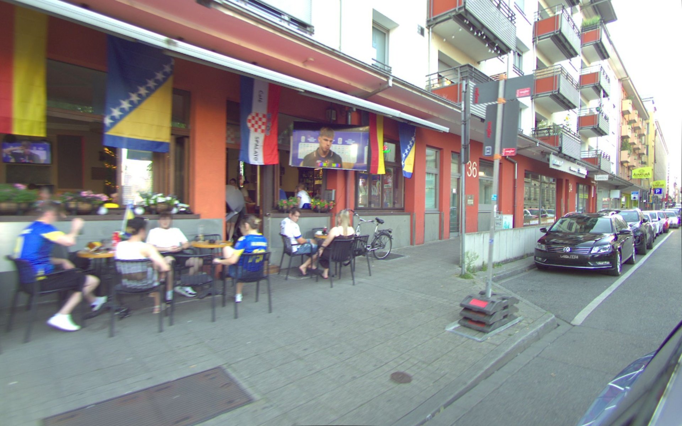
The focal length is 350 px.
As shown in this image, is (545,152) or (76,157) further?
(545,152)

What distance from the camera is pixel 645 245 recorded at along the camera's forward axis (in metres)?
12.3

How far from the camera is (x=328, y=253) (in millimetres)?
6220

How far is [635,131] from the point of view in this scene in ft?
144

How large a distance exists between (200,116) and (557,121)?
21.8 meters

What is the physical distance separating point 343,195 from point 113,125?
4826mm

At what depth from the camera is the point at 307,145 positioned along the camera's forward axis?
7.79 meters

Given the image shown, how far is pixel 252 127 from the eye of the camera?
6.60 metres

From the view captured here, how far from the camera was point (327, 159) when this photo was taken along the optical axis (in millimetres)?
7820

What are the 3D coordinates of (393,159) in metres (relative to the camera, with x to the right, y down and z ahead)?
(1.67, -1.39, 10.39)

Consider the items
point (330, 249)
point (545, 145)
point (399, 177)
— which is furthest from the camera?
point (545, 145)

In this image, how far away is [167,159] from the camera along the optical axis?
6088 mm

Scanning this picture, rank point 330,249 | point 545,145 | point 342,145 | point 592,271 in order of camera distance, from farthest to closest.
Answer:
point 545,145
point 592,271
point 342,145
point 330,249

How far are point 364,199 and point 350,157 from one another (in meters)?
2.57

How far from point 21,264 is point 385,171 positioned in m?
8.80

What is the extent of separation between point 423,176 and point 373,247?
3.63 metres

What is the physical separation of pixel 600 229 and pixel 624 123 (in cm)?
4154

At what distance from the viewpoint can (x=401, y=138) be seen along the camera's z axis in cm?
967

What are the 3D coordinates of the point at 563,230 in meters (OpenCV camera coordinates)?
(5.80, 0.53, 9.01)

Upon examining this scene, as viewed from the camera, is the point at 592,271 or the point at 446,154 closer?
the point at 592,271

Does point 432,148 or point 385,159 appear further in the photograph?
point 432,148

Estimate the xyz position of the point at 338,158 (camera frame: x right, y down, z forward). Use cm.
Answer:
(4, -107, 779)

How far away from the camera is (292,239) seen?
257 inches
